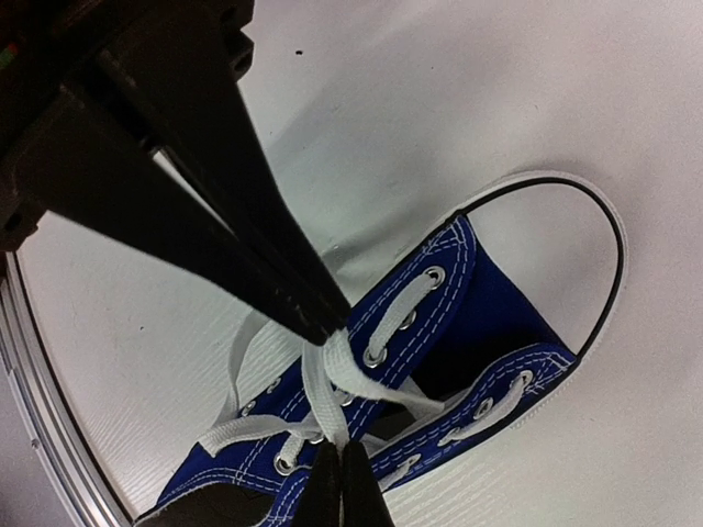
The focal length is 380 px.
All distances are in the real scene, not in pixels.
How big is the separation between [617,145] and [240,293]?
0.18 metres

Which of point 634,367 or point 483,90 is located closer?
point 634,367

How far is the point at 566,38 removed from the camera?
0.15 metres

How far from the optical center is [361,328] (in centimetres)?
13.6

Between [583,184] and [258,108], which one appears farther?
[258,108]

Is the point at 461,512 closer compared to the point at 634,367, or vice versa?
the point at 634,367

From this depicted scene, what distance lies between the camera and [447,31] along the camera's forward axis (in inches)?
6.98

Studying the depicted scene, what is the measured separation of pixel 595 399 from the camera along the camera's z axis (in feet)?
0.47

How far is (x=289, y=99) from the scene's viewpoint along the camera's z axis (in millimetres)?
206

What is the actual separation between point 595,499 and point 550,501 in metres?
0.03

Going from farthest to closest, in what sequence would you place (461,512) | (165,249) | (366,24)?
(366,24) → (461,512) → (165,249)

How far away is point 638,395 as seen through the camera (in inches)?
5.31

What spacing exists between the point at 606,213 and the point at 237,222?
163mm

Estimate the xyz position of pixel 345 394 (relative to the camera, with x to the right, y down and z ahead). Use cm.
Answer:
(0.1, 4.0, 11.1)

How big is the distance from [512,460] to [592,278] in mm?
94

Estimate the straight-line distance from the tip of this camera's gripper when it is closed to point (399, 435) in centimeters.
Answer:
2.7

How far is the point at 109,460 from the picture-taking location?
0.24 metres

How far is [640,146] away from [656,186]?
21 millimetres

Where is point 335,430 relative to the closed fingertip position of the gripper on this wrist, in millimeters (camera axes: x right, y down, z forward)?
(-4, -6, 2)

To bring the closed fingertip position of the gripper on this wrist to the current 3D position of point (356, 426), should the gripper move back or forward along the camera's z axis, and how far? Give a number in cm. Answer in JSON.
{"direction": "forward", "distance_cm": 1.8}

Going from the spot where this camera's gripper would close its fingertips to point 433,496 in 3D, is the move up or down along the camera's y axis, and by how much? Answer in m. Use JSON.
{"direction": "down", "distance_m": 0.066}

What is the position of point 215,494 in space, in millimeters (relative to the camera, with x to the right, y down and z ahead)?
(-52, 94, 129)

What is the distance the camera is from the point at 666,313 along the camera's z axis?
0.13 m

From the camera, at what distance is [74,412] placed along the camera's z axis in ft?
0.86

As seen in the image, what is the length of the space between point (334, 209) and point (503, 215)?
84 mm

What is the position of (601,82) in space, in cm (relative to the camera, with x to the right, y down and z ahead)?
(13.3, -9.4, 14.9)

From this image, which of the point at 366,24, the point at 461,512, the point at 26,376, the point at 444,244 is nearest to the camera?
the point at 444,244
